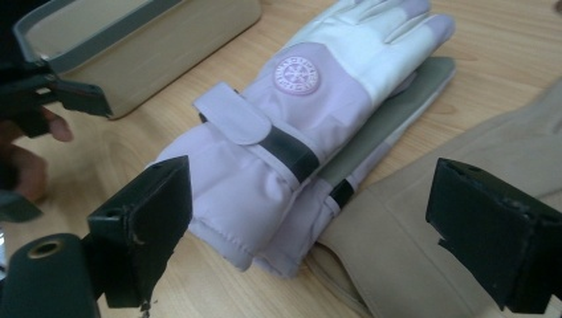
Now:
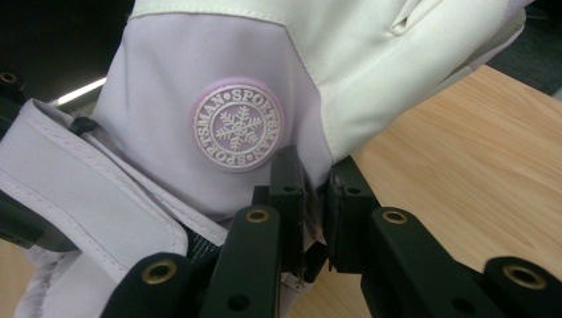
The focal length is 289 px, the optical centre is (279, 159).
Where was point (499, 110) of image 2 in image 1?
out of view
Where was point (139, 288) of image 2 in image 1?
on the gripper
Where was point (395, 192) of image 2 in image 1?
[279, 30]
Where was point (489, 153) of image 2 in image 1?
out of view
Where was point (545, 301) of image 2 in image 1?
on the gripper
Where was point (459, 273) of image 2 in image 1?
on the gripper
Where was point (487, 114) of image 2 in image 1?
out of view
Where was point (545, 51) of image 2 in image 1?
out of view
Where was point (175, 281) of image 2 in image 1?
on the gripper
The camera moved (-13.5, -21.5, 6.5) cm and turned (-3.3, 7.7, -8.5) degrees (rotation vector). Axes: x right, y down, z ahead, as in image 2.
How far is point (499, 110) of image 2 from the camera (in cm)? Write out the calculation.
Match in image 1: out of view, so can't triangulate
Estimated depth ~ 32.9 cm
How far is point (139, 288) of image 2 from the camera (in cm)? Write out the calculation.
Match in image 1: it moves with the camera, so can't triangulate
Estimated depth ~ 5.2 cm
